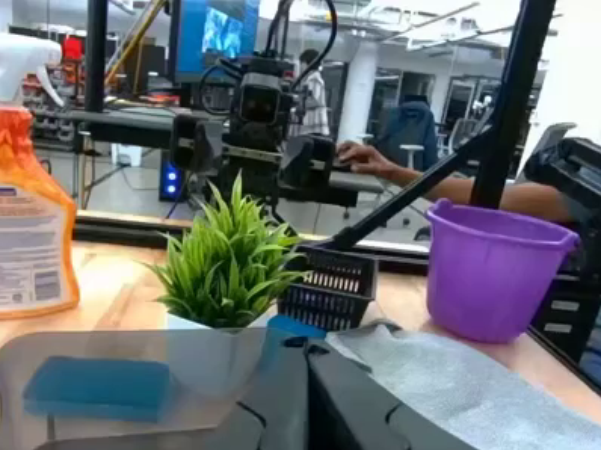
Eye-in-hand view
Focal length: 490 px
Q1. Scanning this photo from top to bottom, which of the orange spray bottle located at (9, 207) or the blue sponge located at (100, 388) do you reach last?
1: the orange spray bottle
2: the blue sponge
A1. 2

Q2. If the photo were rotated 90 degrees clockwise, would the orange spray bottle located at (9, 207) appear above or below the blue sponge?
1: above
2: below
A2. 1

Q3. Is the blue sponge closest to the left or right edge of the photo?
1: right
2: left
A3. 2

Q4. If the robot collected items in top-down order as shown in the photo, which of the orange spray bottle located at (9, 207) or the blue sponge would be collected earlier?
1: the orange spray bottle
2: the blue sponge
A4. 1

